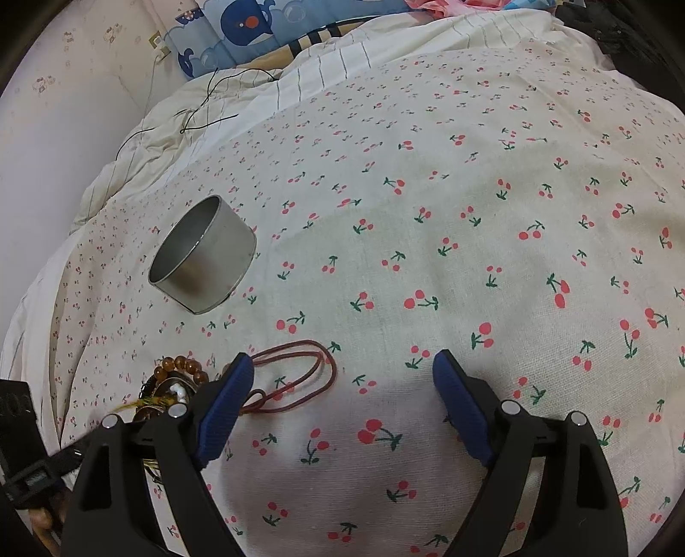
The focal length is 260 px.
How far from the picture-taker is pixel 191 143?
2.013 ft

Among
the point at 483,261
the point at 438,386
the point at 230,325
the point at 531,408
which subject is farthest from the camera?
the point at 230,325

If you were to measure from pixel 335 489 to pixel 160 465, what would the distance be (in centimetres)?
7.2

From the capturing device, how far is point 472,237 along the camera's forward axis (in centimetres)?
13.4

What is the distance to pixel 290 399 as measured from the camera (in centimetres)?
12.9

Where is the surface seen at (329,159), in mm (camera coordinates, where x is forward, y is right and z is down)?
(233, -14, -124)

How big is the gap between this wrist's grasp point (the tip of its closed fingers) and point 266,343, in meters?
0.056

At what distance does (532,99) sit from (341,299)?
0.275 meters

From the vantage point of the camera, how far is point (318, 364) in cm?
13.8

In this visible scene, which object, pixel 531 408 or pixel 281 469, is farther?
pixel 281 469

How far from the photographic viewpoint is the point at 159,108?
0.610 metres

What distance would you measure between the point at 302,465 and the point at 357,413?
36 mm

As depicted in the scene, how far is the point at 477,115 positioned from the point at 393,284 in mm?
187

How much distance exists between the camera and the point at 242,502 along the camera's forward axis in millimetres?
96

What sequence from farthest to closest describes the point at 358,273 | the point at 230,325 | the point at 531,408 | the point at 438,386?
the point at 230,325 → the point at 358,273 → the point at 438,386 → the point at 531,408

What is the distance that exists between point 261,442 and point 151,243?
14.31 inches

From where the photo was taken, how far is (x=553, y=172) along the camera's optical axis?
0.405 ft

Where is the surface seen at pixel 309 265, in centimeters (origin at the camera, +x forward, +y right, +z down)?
(16.9, -2.2, -1.4)

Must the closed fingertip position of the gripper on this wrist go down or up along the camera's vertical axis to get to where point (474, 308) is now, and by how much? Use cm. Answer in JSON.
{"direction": "up", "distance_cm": 2.6}

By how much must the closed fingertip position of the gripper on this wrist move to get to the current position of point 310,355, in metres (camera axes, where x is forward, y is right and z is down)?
(0.013, -0.019, 0.001)

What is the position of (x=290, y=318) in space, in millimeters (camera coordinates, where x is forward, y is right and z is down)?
(158, -32, 19)

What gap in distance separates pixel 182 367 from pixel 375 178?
0.206 meters

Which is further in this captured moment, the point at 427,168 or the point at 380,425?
the point at 427,168

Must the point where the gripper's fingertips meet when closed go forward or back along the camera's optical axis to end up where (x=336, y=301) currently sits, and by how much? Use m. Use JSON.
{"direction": "forward", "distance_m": 0.022}

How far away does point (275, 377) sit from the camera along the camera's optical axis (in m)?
0.142

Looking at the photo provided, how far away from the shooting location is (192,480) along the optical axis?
0.043m
